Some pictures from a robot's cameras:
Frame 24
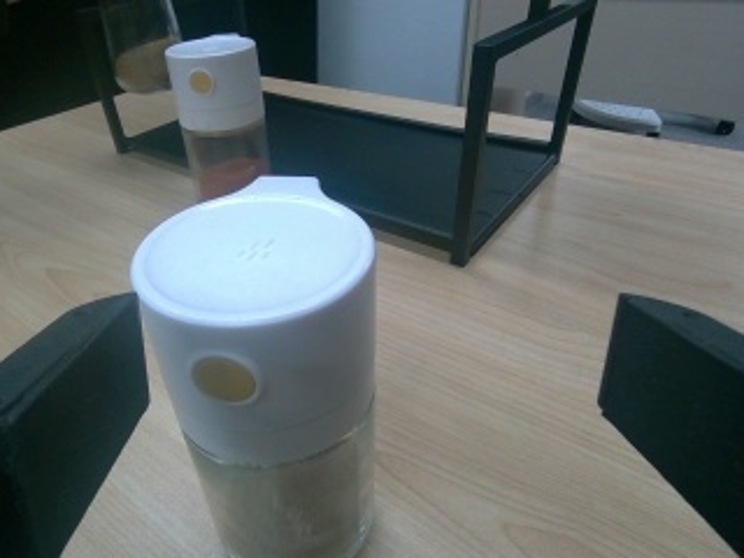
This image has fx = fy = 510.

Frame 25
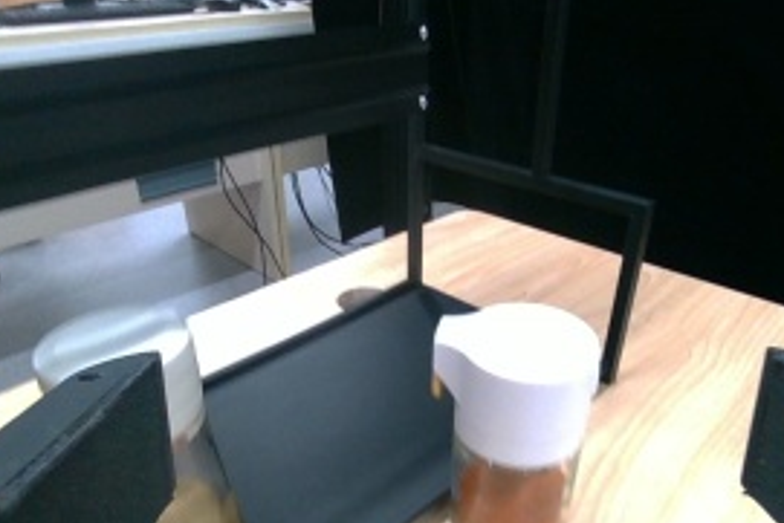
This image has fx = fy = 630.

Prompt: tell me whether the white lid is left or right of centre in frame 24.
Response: left

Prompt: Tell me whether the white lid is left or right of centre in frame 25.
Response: right

